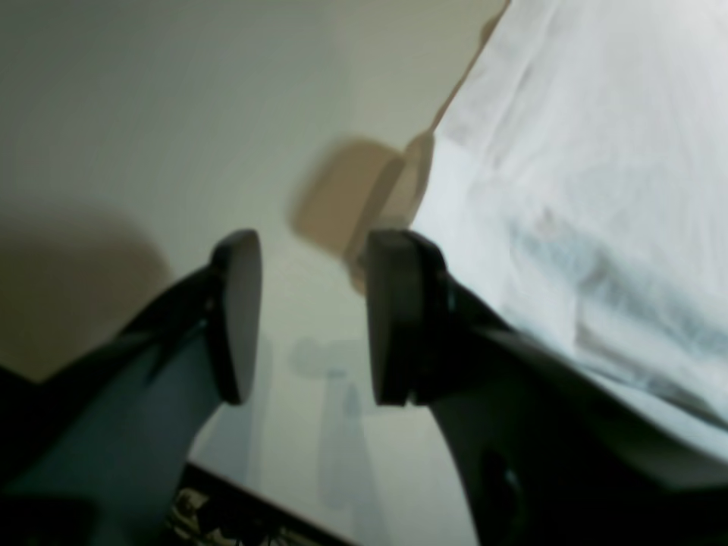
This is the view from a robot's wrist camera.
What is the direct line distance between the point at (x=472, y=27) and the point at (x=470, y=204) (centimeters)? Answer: 12.7cm
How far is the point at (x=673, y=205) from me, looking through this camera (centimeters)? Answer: 26.7cm
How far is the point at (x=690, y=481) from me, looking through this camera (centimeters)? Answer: 4.7cm
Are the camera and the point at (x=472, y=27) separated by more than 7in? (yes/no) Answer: yes
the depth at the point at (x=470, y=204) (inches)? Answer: 9.0in
